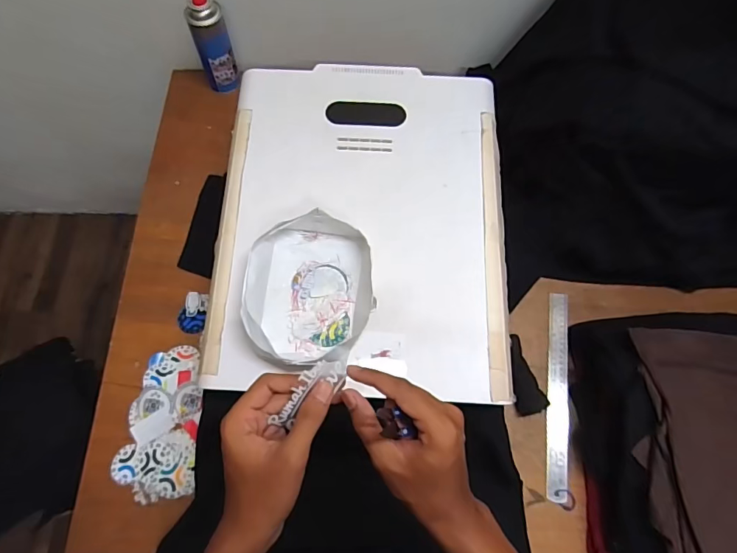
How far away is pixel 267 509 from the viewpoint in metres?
0.33

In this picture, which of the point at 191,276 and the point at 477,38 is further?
the point at 477,38

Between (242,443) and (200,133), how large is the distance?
0.70 m

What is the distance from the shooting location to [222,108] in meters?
0.89

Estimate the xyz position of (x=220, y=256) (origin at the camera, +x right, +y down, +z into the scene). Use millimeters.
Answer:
(-208, -28, 607)

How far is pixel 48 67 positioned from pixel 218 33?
139.5 cm

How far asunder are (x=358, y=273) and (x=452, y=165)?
22.0cm

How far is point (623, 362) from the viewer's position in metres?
0.63

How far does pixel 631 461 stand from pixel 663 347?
0.16m

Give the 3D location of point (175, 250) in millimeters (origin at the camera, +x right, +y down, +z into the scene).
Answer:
(-342, -46, 763)

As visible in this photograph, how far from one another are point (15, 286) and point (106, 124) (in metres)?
0.77

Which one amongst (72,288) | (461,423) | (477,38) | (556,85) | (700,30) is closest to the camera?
(461,423)

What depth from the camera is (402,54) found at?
908 millimetres

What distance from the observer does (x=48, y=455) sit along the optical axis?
0.87 m

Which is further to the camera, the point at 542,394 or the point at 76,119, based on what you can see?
the point at 76,119

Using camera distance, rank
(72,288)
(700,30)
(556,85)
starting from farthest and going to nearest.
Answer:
1. (72,288)
2. (556,85)
3. (700,30)

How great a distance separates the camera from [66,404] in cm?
91.9

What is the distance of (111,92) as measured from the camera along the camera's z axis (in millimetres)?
1841

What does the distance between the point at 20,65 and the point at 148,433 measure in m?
1.74

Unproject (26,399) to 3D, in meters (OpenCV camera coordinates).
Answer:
(-0.731, 0.262, 0.899)

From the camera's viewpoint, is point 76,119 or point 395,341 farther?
point 76,119

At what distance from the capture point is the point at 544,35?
0.72 metres

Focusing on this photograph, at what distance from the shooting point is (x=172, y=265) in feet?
2.46
